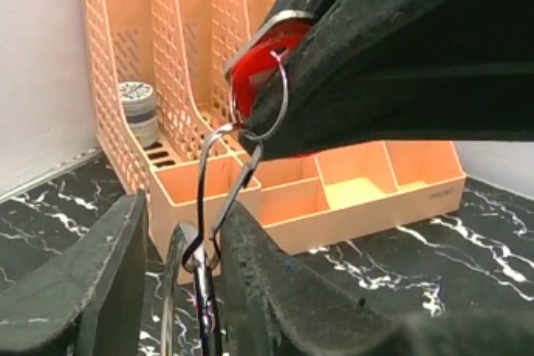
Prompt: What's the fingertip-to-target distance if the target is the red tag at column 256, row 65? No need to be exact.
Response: About 0.05 meters

